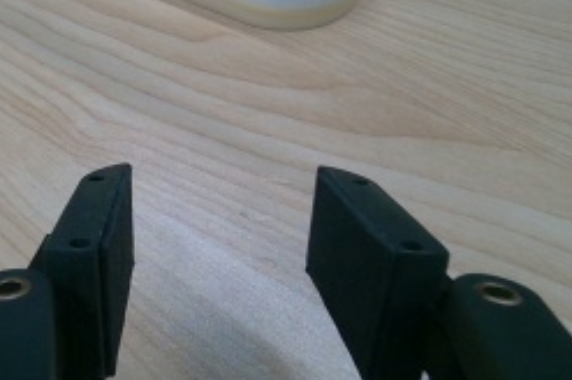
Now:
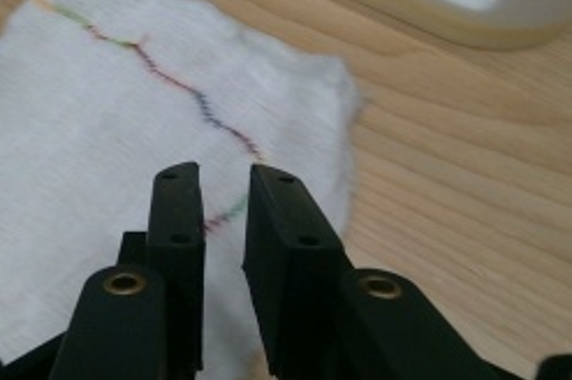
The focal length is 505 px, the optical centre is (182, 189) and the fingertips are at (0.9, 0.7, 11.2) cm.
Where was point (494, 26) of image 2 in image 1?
[279, 8]
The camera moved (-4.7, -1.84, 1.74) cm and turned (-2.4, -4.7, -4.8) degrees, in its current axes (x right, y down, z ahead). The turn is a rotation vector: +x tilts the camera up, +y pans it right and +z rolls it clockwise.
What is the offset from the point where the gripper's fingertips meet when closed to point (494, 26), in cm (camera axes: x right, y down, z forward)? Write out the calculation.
Match in image 1: (279, 8)
Lens distortion: small
Without the rotation = (279, 8) rotated by (2.4, 4.7, 4.8) degrees = (341, -9)
Disparity in x = 341 - 494 = -153 px
Pixels from centre = 341 - 182 = 159 px
Depth = (focal length · move right - pixels from centre · move ahead) / disparity = (505 · (-4.7) - 159 · 1.74) / (-153) = (-2373.5 - 276.66) / (-153) = -2650.16 / (-153) = 17.3 cm
Right of the camera = (x - centre x) · depth / focal length = (494 - 182) · 17.3 / 505 = 10.7 cm
Down from the camera = (y - centre y) · depth / focal length = (26 - 189) · 17.3 / 505 = -5.6 cm
From the fingertips = (right, down, depth) - fingertips = (10.7, -5.6, 17.3) - (0.9, 0.7, 11.2) = (9.8, -6.3, 6.1) cm
Would closing now pinch that exact spot? no
